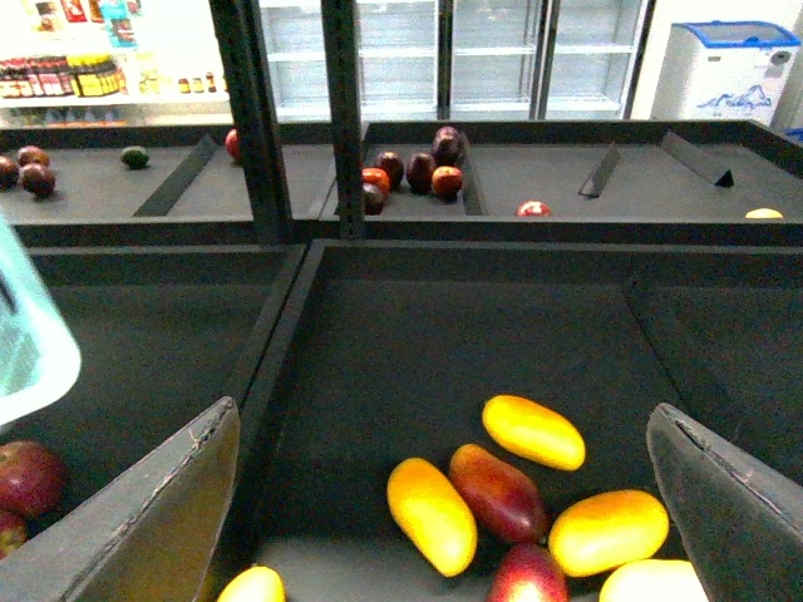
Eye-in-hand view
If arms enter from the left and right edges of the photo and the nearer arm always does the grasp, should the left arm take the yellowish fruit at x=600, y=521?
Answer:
no
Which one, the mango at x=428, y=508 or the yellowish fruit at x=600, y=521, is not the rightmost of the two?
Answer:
the mango
